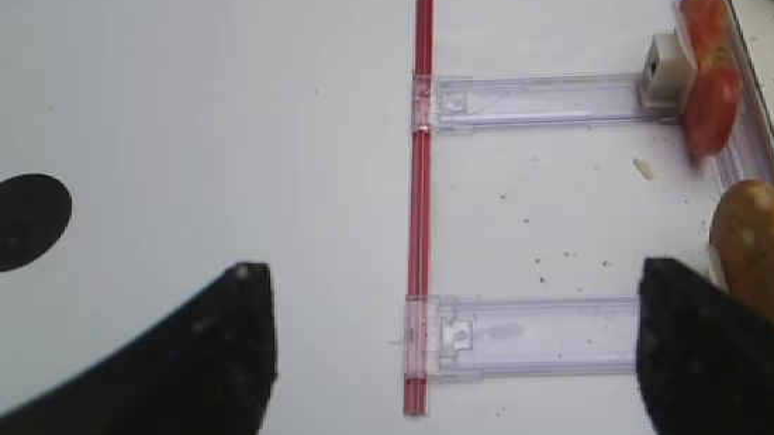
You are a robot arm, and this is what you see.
Q: The tomato slice at (711, 110) - right of the hand or not? Return JSON.
A: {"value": true}
Q: how far do the fingers have to go forward to get to the tomato slice at (711, 110)
In centimeters, please. Return JSON.
A: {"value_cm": 21.9}
